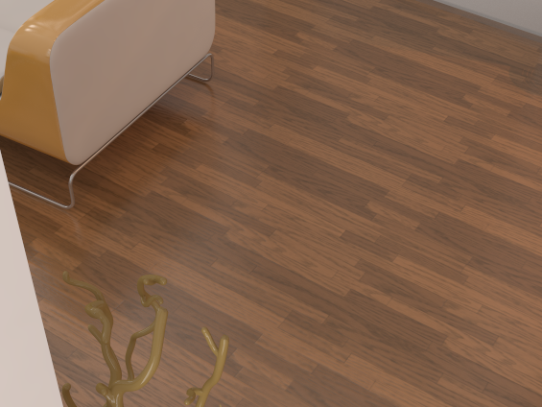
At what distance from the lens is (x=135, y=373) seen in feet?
7.82

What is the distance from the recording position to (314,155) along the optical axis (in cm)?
315

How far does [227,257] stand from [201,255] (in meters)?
0.08

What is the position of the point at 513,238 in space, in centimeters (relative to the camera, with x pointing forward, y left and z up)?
(285, -82, -12)

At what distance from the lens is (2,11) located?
3138 mm

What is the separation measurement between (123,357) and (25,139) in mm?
810

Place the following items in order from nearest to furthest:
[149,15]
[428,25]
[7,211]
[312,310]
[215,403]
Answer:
[7,211] < [215,403] < [312,310] < [149,15] < [428,25]

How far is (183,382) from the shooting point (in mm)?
2367

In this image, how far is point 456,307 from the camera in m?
2.61

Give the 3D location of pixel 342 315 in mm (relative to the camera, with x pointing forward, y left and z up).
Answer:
(2572, -219, -341)

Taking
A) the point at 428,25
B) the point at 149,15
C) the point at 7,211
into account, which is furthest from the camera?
the point at 428,25

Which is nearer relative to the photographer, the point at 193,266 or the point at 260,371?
the point at 260,371

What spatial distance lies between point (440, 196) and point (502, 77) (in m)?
0.85

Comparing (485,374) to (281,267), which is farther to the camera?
(281,267)

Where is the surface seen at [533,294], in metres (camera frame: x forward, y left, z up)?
(2.66, -0.83, -0.29)

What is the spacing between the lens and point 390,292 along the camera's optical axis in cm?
265

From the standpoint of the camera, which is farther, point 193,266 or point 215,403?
point 193,266

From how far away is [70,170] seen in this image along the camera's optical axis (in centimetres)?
304

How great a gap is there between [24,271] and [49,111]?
6.71 feet

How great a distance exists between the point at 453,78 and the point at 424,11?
1.79 ft

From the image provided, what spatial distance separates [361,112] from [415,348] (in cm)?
117

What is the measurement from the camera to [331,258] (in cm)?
275

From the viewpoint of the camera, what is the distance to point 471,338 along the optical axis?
2519mm
